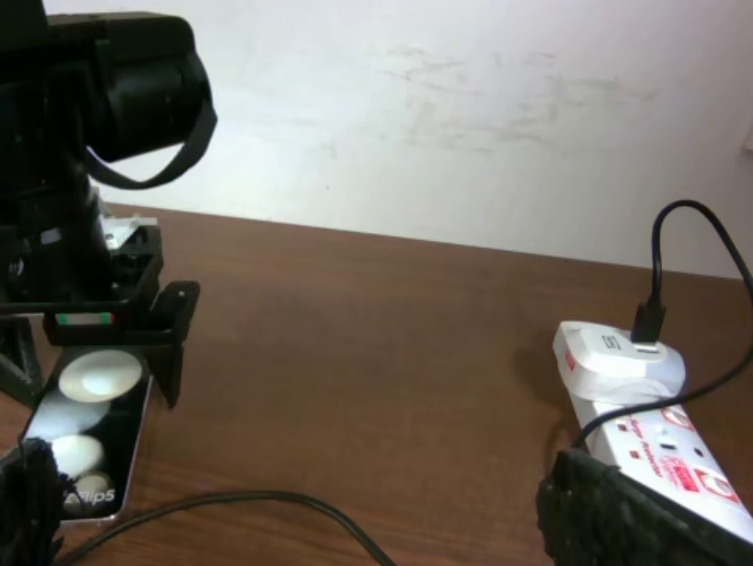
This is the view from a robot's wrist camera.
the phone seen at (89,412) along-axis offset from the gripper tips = 19.8 cm
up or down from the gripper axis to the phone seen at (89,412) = down
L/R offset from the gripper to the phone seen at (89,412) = left by 14.6 cm
